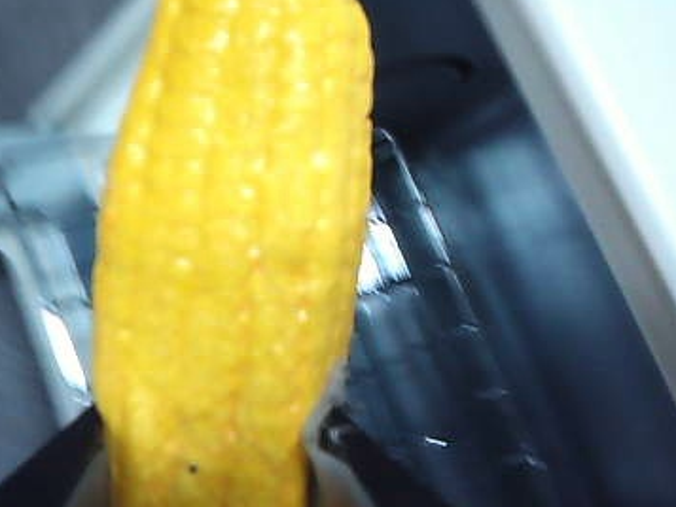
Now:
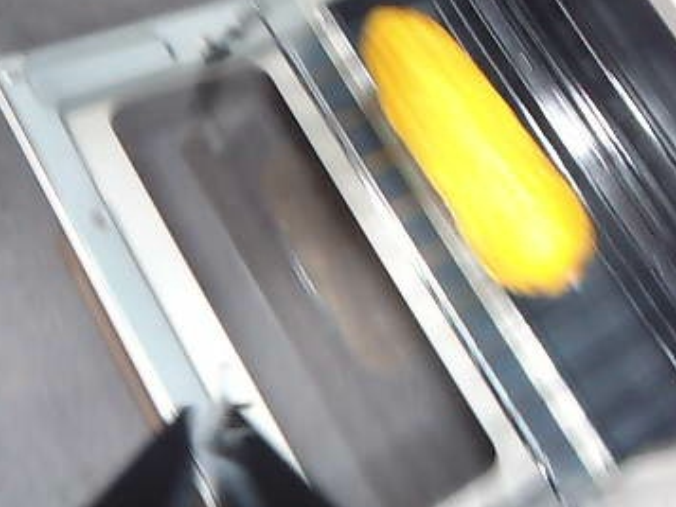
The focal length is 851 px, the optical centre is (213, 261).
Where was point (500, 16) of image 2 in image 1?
hidden
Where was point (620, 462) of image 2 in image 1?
out of view
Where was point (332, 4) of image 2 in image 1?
hidden
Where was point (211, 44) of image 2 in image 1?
out of view
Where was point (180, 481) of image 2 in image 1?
on the gripper
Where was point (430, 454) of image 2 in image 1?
out of view
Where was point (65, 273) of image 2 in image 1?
out of view
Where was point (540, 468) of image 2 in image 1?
out of view
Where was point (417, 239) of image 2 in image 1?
out of view
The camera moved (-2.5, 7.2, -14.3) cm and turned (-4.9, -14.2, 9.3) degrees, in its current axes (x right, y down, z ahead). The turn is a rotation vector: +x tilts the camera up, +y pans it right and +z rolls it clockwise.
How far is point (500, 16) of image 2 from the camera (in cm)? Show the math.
Same point in image 1: hidden, so can't triangulate
Estimated depth: about 48.4 cm
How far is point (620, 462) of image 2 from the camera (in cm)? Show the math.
Same point in image 1: out of view, so can't triangulate
Estimated depth: about 36.3 cm
